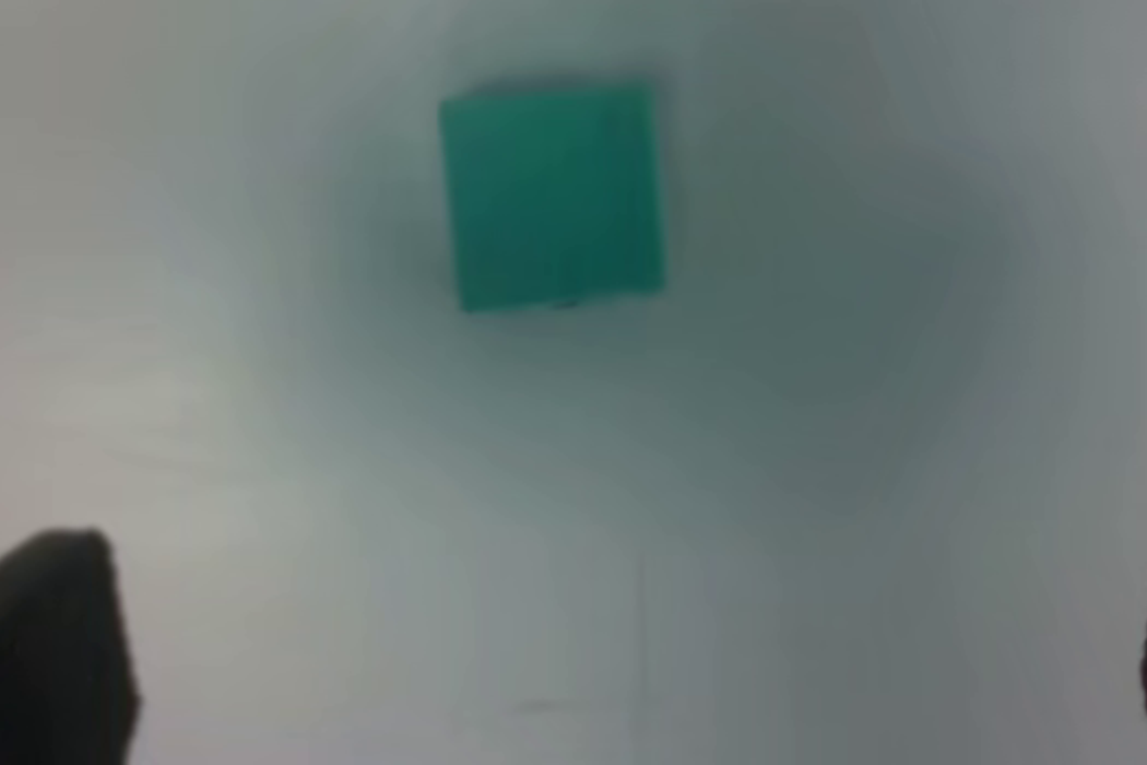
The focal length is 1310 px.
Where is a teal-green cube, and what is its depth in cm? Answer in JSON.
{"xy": [549, 169], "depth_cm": 25.1}
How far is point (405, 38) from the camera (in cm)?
28.8
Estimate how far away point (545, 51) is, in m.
0.292
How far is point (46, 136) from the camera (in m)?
0.279
